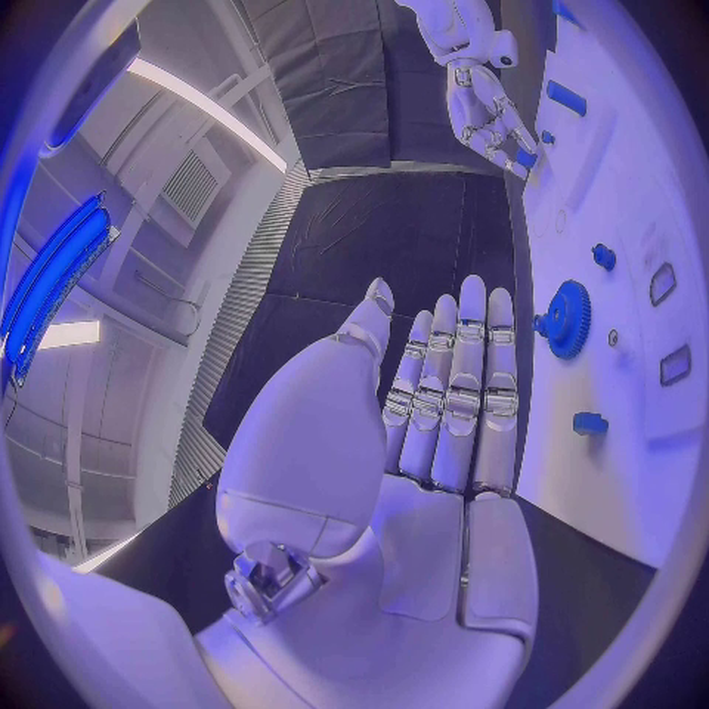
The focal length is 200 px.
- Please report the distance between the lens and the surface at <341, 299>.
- 934 mm
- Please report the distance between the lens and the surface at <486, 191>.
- 778 mm
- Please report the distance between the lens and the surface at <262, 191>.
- 1538 mm
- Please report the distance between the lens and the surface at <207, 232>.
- 1592 mm
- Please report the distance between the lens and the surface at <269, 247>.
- 1286 mm
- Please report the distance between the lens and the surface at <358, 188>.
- 1083 mm
